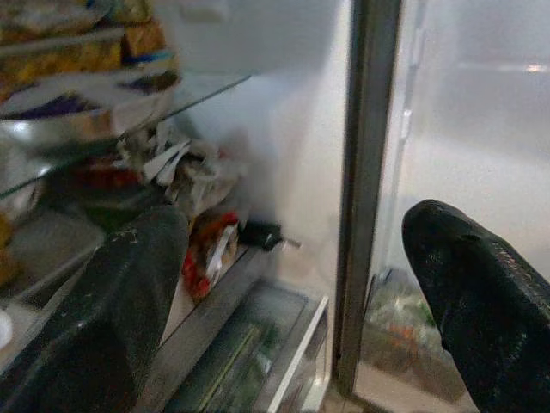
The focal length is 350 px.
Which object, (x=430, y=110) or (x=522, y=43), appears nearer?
(x=522, y=43)

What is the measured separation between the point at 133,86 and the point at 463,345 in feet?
1.00

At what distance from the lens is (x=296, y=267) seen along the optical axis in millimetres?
612

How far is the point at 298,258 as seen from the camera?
0.60 m

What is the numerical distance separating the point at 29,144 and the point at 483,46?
0.39 m

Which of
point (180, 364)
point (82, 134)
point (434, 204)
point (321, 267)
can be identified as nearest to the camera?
point (434, 204)

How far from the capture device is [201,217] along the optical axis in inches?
19.90

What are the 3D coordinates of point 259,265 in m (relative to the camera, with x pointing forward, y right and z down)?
(0.615, -0.032, 0.105)

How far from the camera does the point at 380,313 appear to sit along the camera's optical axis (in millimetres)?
464

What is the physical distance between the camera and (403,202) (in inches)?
17.88

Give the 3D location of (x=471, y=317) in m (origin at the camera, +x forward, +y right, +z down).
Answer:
(0.071, 0.039, 0.023)

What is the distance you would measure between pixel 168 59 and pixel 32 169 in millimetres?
267

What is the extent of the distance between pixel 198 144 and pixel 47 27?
7.58 inches

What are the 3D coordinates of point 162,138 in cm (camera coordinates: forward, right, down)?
(47.9, -15.6, -9.0)

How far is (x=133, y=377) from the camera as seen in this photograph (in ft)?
0.22

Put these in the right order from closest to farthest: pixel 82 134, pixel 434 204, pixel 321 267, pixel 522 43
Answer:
pixel 434 204 < pixel 82 134 < pixel 522 43 < pixel 321 267

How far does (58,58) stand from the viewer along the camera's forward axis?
13.90 inches

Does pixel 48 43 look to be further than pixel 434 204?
Yes

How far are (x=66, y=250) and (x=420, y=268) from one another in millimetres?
385

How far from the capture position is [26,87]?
11.75 inches

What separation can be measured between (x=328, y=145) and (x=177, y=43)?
0.797 feet

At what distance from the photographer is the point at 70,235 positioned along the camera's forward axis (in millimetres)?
392

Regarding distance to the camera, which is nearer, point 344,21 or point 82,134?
point 82,134
